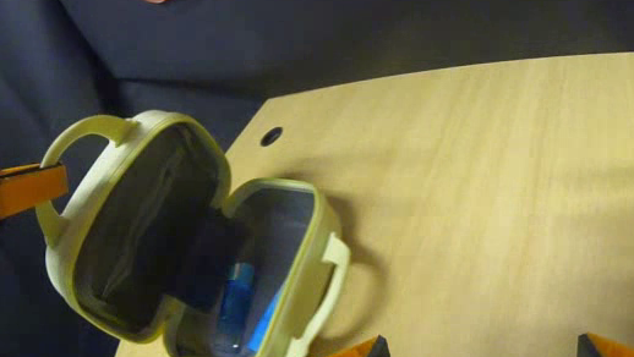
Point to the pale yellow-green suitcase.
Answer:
(176, 253)

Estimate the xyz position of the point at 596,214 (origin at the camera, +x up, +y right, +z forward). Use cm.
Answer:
(-4.1, 25.9, 29.8)

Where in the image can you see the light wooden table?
[604,217]

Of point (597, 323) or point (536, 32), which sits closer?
point (597, 323)

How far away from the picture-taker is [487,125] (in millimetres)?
461

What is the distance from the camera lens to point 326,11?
1.797 ft

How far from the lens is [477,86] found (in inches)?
20.60

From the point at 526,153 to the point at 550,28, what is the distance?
0.20 meters

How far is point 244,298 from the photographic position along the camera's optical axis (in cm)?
52.0

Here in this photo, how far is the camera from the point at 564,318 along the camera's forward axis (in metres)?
0.26

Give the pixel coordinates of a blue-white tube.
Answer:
(266,320)

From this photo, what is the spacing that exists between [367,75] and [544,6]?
1.098ft

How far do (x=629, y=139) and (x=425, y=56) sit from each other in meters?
0.34

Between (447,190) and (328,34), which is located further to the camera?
(328,34)

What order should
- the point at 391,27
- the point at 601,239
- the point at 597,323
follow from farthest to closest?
the point at 391,27
the point at 601,239
the point at 597,323

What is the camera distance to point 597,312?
245 millimetres

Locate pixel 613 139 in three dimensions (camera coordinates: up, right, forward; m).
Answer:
(0.050, 0.314, 0.331)

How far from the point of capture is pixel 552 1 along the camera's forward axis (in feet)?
1.20

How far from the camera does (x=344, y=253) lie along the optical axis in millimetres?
426

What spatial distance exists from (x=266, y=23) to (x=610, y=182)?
582 mm
